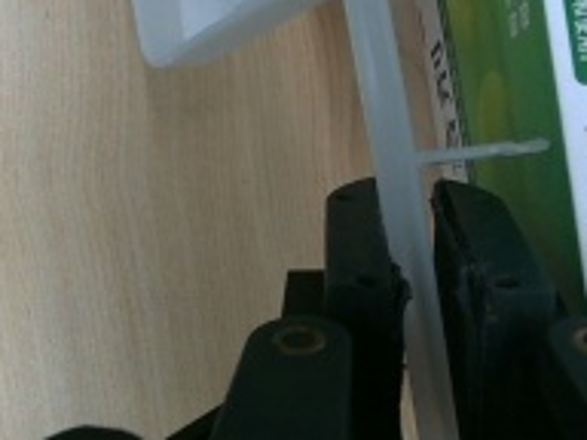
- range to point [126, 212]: 18 centimeters
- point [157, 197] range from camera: 18 centimeters
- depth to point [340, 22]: 18 centimeters
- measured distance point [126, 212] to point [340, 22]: 8 centimeters
